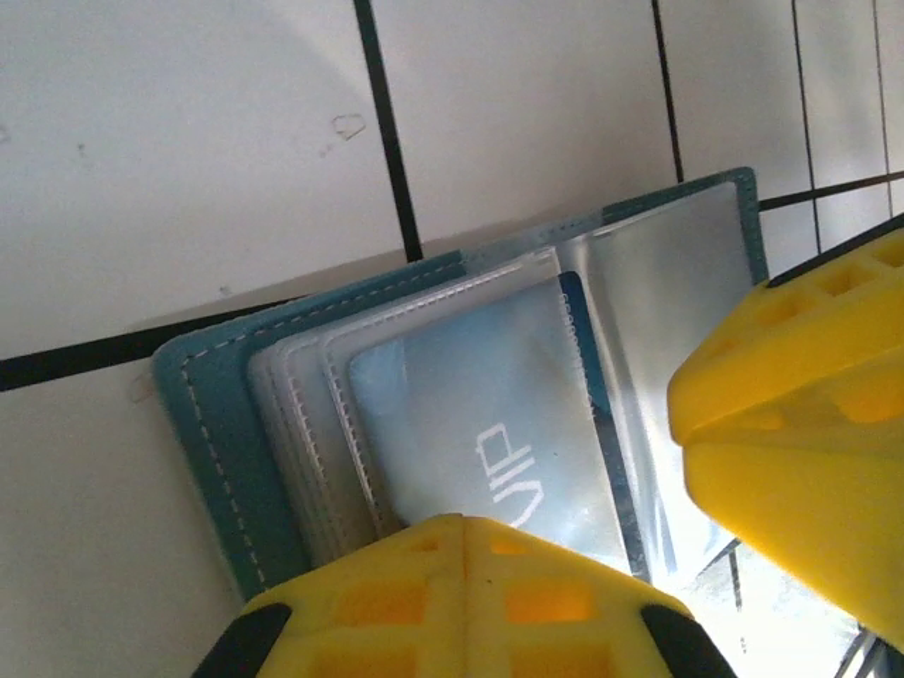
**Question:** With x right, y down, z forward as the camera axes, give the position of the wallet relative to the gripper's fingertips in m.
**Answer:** 0.006, -0.027, 0.010

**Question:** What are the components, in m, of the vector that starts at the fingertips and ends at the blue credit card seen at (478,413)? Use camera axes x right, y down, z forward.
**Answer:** 0.004, -0.021, 0.008

